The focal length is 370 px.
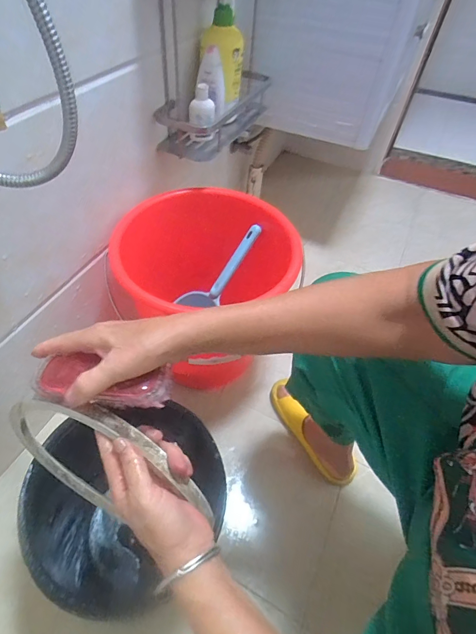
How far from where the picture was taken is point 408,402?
0.43m

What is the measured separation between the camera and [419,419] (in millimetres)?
429

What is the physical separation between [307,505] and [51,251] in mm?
685

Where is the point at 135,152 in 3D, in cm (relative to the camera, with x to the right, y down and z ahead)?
(-21.4, -34.2, 72.2)

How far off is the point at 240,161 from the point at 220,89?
44.2cm

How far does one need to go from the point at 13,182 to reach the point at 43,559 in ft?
1.38

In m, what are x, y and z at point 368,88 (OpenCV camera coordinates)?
(0.320, -0.567, 0.904)

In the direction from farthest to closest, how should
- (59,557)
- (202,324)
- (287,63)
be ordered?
(287,63), (59,557), (202,324)

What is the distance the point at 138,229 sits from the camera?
79.7 cm

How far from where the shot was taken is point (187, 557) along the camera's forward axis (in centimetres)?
28.8

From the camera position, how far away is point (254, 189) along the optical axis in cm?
130.8

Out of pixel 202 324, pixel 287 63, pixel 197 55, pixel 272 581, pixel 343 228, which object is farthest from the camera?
pixel 343 228

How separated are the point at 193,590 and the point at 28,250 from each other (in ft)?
1.68

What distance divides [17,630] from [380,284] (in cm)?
72.7

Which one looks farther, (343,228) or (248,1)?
(343,228)

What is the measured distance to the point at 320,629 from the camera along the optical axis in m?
0.63

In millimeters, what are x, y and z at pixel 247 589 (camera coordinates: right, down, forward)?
(13, 459, 650)

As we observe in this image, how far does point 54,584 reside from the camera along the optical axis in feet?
1.32

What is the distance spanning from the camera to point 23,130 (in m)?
0.46

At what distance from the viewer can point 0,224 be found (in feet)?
1.61

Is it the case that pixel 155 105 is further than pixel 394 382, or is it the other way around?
pixel 155 105

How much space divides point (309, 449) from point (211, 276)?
0.45m
